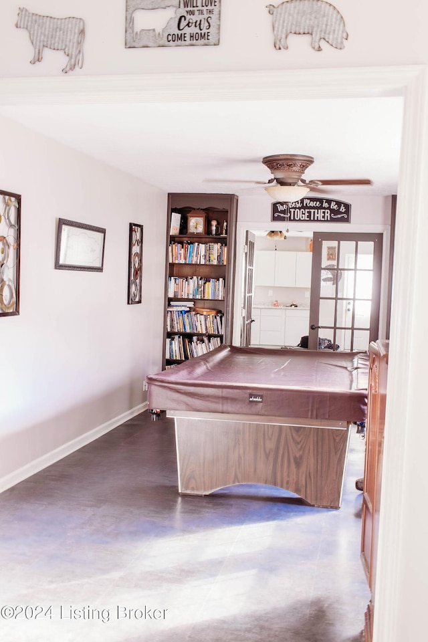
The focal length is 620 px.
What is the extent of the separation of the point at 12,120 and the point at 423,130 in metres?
2.91

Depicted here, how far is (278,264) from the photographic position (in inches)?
477

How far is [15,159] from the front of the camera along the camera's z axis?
164 inches

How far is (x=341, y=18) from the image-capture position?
7.43 ft

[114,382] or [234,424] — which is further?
[114,382]

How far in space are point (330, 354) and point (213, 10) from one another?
395 centimetres

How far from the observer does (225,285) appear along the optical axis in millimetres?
7367

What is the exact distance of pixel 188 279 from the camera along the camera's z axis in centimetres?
746

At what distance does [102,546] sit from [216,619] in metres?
0.93

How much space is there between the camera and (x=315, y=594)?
290cm

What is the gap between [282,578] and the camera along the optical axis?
10.00 feet

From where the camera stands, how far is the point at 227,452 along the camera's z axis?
4129mm

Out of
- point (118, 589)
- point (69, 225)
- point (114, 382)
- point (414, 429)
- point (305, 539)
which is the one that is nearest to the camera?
point (414, 429)

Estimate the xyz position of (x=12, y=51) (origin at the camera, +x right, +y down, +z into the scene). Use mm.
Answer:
(-835, -1118, 2580)

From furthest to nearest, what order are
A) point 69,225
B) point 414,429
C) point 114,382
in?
point 114,382, point 69,225, point 414,429

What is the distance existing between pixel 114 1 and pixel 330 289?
5295 millimetres

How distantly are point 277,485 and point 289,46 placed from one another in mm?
2763

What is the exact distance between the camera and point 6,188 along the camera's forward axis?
407 cm

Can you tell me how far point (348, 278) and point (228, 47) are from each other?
5.21 metres

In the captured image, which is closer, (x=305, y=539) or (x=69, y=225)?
(x=305, y=539)

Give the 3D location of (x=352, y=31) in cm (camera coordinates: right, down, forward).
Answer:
(50, -105, 226)

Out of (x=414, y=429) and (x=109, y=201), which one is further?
(x=109, y=201)

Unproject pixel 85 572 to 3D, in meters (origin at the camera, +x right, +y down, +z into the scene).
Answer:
(-0.62, 1.22, 3.03)
